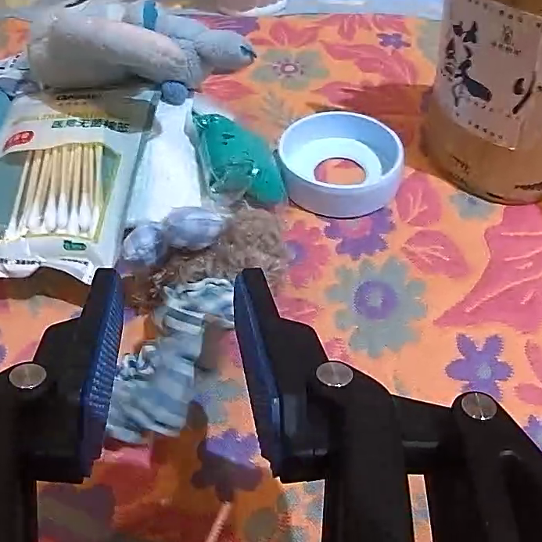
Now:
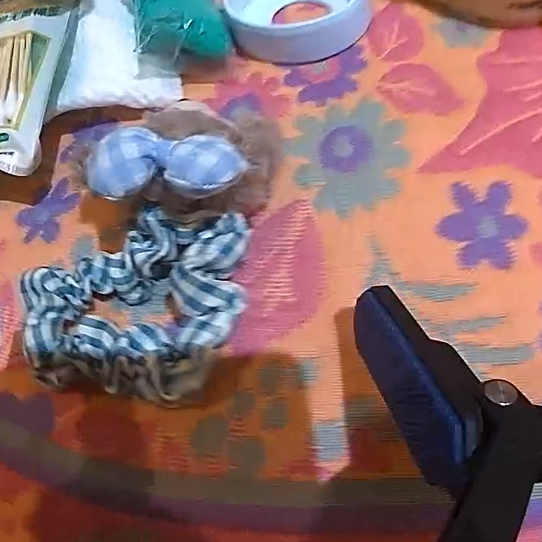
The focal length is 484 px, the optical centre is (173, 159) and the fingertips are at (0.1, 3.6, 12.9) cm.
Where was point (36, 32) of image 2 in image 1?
[106, 145]
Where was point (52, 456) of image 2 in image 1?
[113, 539]
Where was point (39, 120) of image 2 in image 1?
[115, 235]
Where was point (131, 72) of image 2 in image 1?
[194, 204]
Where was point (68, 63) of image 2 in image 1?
[135, 183]
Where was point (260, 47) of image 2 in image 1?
[307, 199]
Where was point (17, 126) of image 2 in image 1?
[95, 239]
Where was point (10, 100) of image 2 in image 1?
[85, 210]
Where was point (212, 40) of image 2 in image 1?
[272, 189]
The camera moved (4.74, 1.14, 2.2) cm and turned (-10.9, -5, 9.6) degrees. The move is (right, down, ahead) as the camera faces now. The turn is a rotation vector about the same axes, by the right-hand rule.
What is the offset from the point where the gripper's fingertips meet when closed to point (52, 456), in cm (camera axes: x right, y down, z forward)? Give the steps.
Same point in image 1: (113, 539)
Lens distortion: too large to triangulate
Estimated depth ~ 12.3 cm
Right of the camera ~ -3.7 cm
Down from the camera ~ 9.0 cm
Offset = (right, down, depth) - fingertips = (-3.7, 9.0, 12.3) - (0.1, 3.6, 12.9) = (-3.8, 5.4, -0.6) cm
Between the fingers? no
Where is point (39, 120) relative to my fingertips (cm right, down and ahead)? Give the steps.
Same point in image 1: (115, 235)
Lens distortion: small
Corrected for the turn = (115, 235) rotated by (10.9, 5, -9.6) degrees = (163, 147)
Disparity in x = 163 - 39 = 124 px
Pixels from centre = 163 - 173 = -10 px
Depth = (focal length * move right - pixels from centre * move ahead) / disparity = (484 * 4.74 - (-10) * 2.2) / 124 = (2294.16 - (-22)) / 124 = 2316.16 / 124 = 18.7 cm
Right of the camera ~ -5.3 cm
Down from the camera ~ -1.6 cm
Offset = (right, down, depth) - fingertips = (-5.3, -1.6, 18.7) - (0.1, 3.6, 12.9) = (-5.4, -5.2, 5.8) cm
Between the fingers? no
